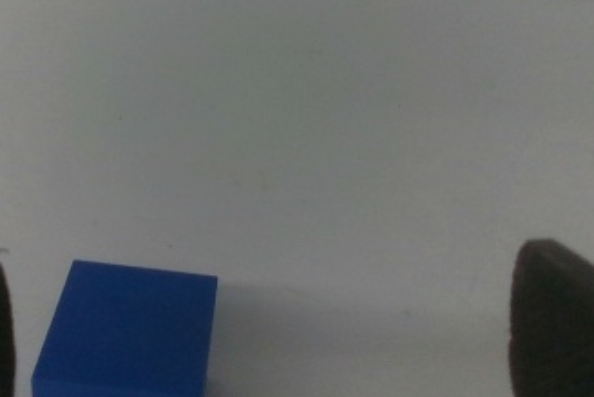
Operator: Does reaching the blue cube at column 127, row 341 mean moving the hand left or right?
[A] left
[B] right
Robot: A
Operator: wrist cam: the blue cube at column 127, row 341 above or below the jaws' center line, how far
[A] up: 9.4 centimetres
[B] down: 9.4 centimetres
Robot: B
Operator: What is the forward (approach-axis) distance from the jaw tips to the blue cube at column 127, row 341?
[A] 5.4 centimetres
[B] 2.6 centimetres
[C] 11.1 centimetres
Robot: C
